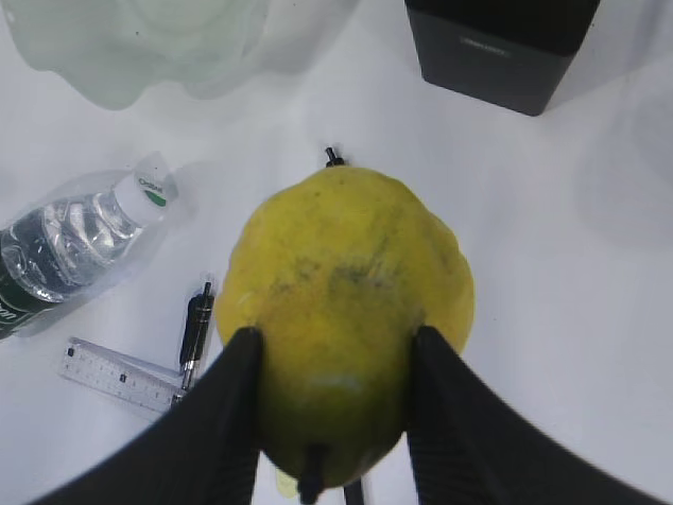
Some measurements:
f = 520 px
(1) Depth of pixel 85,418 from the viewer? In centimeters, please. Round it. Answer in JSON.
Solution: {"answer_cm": 38}
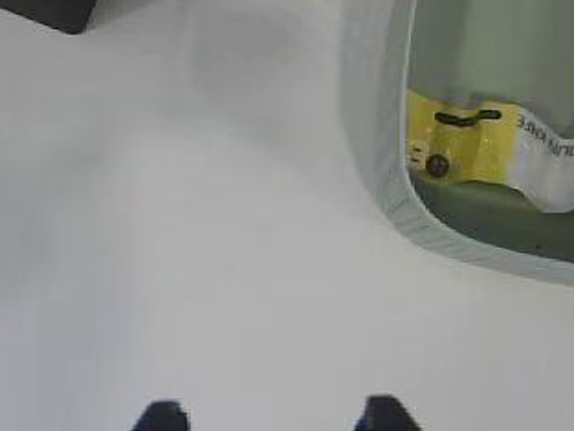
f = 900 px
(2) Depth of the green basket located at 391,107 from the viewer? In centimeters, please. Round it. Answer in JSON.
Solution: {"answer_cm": 35}
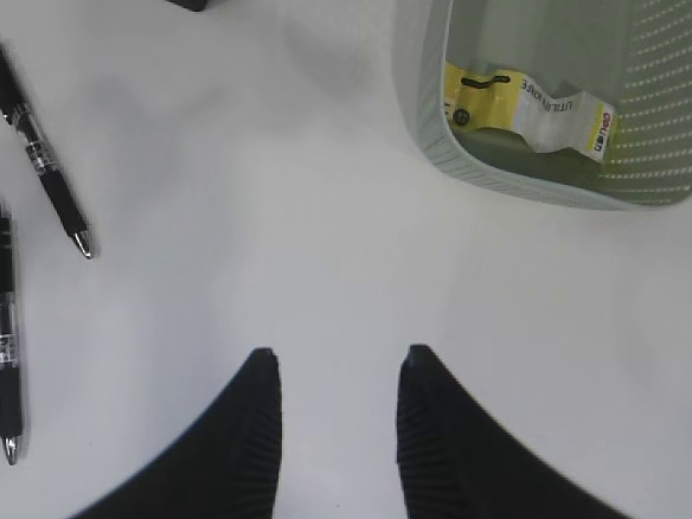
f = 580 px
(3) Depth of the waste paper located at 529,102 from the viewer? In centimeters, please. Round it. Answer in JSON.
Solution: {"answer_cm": 36}
